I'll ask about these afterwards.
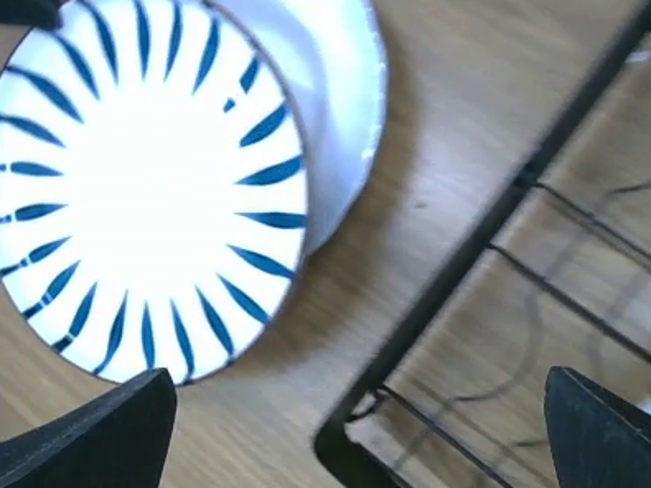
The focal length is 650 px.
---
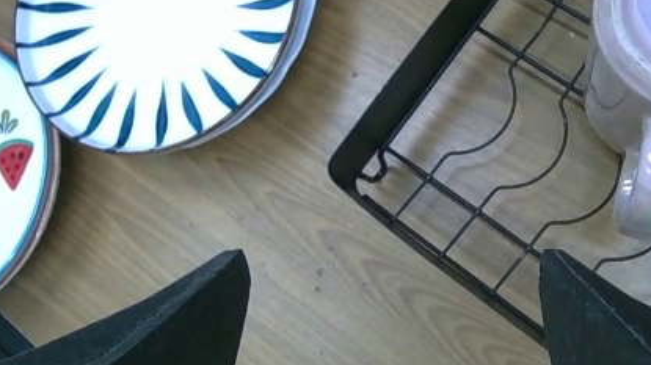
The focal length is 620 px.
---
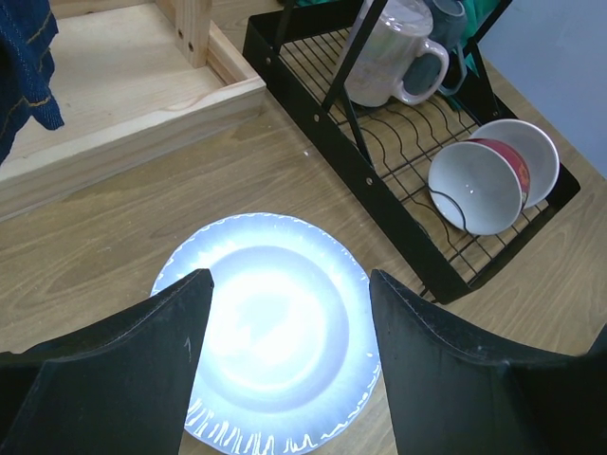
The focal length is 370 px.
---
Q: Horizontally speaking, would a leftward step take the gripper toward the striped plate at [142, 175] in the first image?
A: yes
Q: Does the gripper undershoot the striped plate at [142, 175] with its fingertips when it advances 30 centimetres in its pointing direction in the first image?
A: no
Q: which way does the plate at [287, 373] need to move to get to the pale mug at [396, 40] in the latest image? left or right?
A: right
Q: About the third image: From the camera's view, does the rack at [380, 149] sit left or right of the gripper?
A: right
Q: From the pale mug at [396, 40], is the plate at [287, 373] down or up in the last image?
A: down
